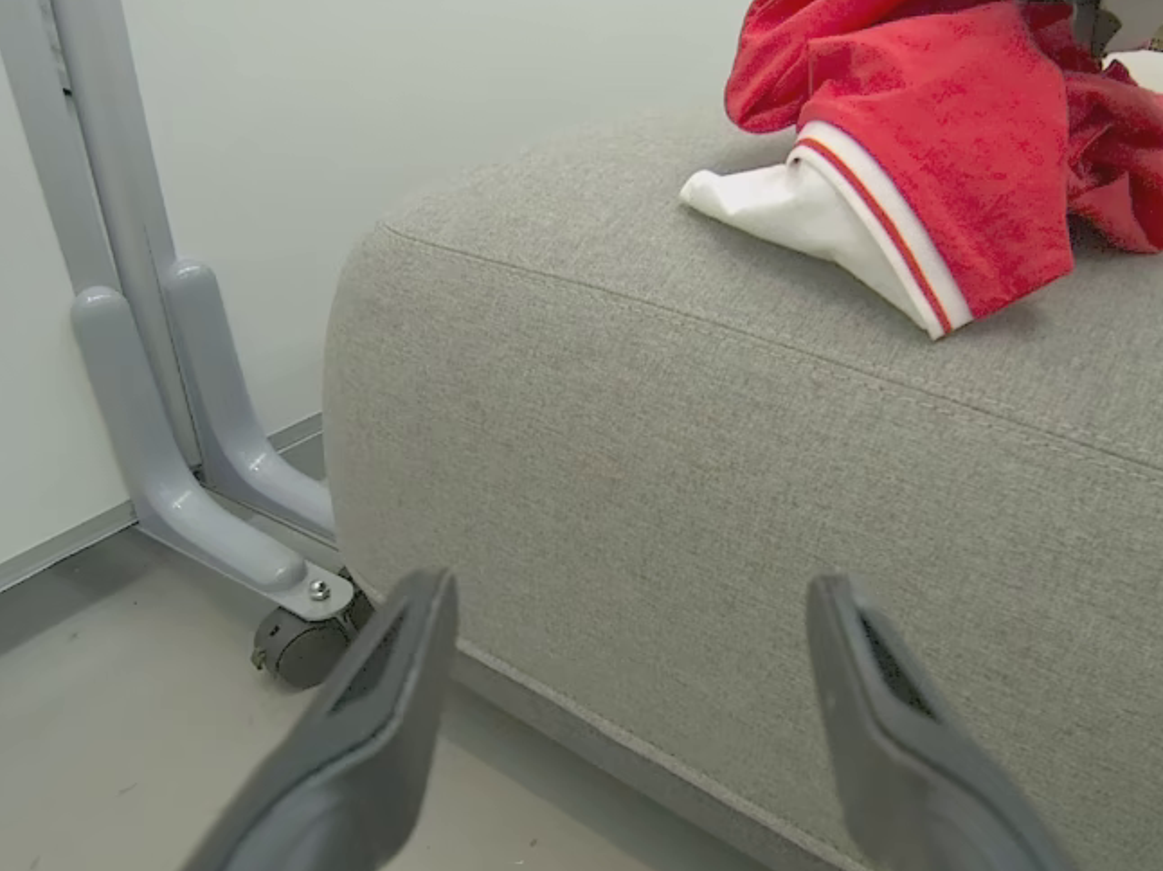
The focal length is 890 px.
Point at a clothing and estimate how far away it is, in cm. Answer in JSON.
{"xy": [929, 170], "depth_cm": 30.7}
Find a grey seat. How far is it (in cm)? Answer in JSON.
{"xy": [985, 560], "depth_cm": 30.7}
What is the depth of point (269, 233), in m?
0.680
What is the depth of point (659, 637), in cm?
40.0
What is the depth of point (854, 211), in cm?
31.9
